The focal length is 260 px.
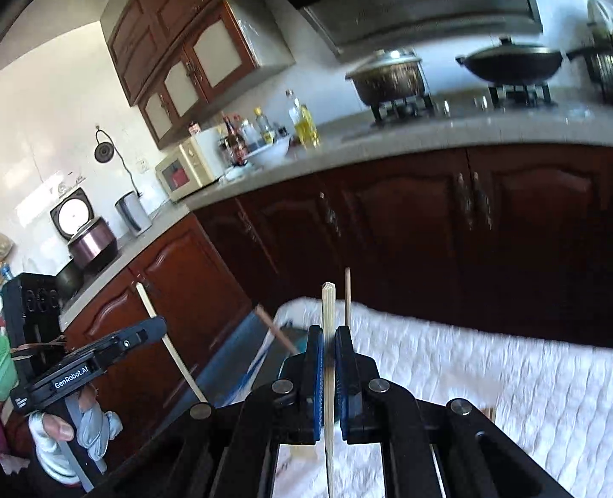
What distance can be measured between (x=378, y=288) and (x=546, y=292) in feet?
1.871

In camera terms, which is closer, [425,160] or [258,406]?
[258,406]

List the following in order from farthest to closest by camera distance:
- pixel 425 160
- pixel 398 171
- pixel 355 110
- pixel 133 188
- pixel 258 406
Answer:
pixel 133 188 → pixel 355 110 → pixel 398 171 → pixel 425 160 → pixel 258 406

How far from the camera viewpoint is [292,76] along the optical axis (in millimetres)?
1112

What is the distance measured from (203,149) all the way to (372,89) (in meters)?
0.945

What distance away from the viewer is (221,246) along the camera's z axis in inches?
50.35

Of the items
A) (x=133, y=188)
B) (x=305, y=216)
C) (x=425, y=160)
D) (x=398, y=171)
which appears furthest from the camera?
(x=133, y=188)

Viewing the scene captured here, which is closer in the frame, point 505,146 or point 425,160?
point 505,146

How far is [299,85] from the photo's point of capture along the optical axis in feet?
3.709

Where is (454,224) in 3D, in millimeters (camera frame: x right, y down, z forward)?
(375, -68, 596)

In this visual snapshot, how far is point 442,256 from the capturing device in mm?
672

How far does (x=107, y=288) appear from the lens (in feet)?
2.916

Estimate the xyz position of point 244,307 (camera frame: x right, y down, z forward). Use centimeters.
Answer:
(-36.3, 34.0, 148.6)

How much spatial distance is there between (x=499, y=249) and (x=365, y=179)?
0.403 meters

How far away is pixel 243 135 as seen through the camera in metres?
1.179

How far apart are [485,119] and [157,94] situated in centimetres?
167.9

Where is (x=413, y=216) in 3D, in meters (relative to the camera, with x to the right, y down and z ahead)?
(0.280, -0.090, 0.654)

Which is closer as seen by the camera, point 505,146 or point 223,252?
point 505,146

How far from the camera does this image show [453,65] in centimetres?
72.6

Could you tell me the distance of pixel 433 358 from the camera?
33.0 centimetres

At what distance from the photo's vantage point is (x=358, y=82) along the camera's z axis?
0.674 metres

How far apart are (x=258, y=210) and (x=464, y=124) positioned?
2.422 ft

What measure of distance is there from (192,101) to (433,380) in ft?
4.969
